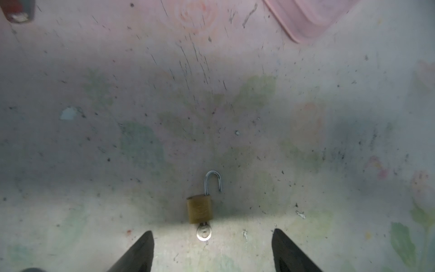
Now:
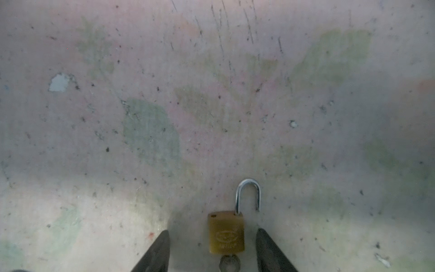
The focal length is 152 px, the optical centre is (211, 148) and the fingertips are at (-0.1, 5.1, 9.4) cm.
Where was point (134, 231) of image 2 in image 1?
[132, 219]
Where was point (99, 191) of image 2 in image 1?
[102, 192]
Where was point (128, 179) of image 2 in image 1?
[125, 180]
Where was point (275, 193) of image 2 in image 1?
[230, 178]
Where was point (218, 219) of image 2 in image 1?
[193, 199]
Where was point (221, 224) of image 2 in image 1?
[195, 202]
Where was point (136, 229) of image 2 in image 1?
[133, 217]
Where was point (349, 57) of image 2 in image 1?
[265, 91]
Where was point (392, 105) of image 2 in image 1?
[292, 118]
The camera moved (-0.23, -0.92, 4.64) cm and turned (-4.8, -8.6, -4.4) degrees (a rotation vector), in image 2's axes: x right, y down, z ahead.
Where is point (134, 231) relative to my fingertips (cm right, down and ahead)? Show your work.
Same point in image 1: (132, 219)
Lens distortion: small
Without the rotation = (132, 219) rotated by (4.8, 8.6, 4.4) degrees = (157, 195)
Shift in y = 195 - 231 = -36 px
Pixels from centre = 195 - 148 = 47 px
Depth = (focal length * move down - pixels from centre * move ahead) / shift = (152 * (-0.92) - 47 * 4.64) / (-36) = (-139.84 - 218.08) / (-36) = -357.92 / (-36) = 9.9 cm
Right of the camera ≈ -5.0 cm
Down from the camera ≈ 5.0 cm
From the fingertips = (right, down, depth) - fingertips = (-5.0, 5.0, 9.9) - (-0.1, 5.1, 9.4) = (-4.9, -0.1, 0.5) cm
Would closing now pinch that exact spot? maybe
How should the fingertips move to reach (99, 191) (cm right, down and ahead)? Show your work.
Same point in image 1: (102, 192)
Lens distortion: small
Without the rotation = (102, 192) rotated by (4.8, 8.6, 4.4) degrees = (133, 169)
Shift in x = 133 - 99 = 34 px
Pixels from centre = 133 - 211 = -78 px
Depth = (focal length * move right - pixels from centre * move ahead) / shift = (152 * (-0.23) - (-78) * 4.64) / 34 = (-34.96 - (-361.92)) / 34 = 326.96 / 34 = 9.6 cm
Right of the camera ≈ -7.1 cm
Down from the camera ≈ 2.5 cm
From the fingertips = (right, down, depth) - fingertips = (-7.1, 2.5, 9.6) - (-0.1, 5.1, 9.4) = (-7.0, -2.6, 0.2) cm
Would closing now pinch that exact spot? no
